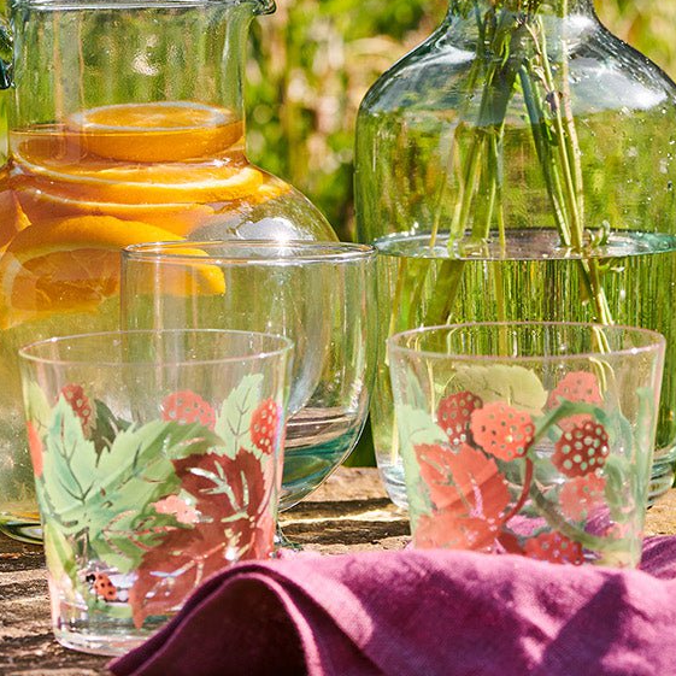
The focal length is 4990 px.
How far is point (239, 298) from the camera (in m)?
1.773
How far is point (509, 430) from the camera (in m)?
1.652
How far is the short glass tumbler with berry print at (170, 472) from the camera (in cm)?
165.7
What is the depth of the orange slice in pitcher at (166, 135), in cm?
181.3
